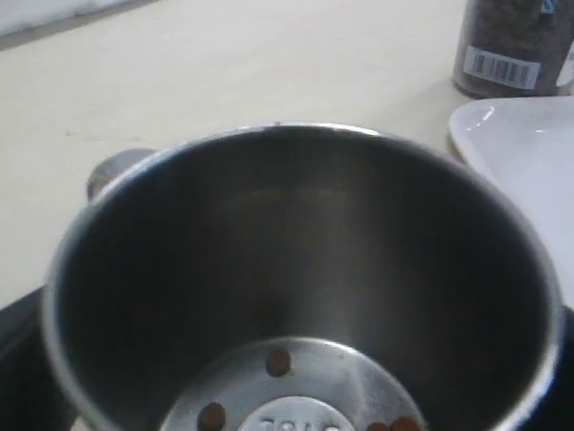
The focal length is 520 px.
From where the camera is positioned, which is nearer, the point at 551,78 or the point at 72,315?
the point at 72,315

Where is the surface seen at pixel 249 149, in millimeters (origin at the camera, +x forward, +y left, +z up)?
(122, 9, 16)

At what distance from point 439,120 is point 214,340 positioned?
7.26 inches

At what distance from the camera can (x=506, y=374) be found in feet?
0.320

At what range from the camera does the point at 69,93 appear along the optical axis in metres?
0.299

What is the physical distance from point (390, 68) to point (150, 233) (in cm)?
24.7

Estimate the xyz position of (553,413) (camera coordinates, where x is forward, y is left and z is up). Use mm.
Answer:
(94, -47, -35)

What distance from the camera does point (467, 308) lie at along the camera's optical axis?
0.115 metres

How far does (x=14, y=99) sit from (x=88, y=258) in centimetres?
23.3

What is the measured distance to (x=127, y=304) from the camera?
0.378 feet

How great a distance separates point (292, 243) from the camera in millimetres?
137

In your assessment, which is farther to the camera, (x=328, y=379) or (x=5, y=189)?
(x=5, y=189)

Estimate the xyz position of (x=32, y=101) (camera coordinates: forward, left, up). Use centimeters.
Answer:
(29.2, 14.0, 6.3)

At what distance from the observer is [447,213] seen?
11.6cm

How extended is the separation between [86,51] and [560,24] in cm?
28.1

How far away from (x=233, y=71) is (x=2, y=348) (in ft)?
0.856

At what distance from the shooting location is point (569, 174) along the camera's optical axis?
0.230m

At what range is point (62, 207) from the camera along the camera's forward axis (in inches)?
8.64

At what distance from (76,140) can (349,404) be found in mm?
193

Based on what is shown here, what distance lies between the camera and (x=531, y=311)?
0.328 ft

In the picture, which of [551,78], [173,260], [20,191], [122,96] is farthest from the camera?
[122,96]

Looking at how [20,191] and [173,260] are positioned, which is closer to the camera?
[173,260]

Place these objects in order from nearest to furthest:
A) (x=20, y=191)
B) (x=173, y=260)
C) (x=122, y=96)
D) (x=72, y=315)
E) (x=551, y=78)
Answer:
(x=72, y=315), (x=173, y=260), (x=20, y=191), (x=551, y=78), (x=122, y=96)
